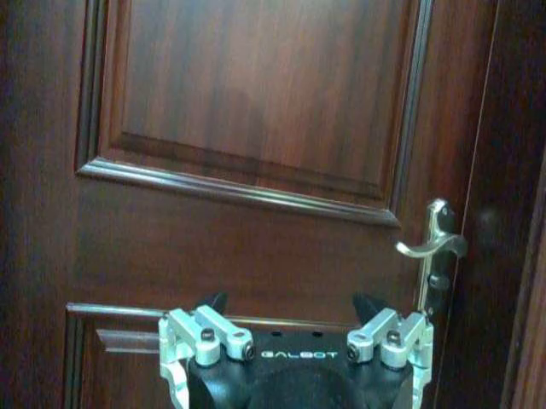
Of the point at 124,19 and the point at 380,31, the more remote from the camera is the point at 380,31.
From where the picture was taken, the point at 101,221 is about 13.3 inches away.
The camera is separated from the point at 502,33 by 16.7 inches.
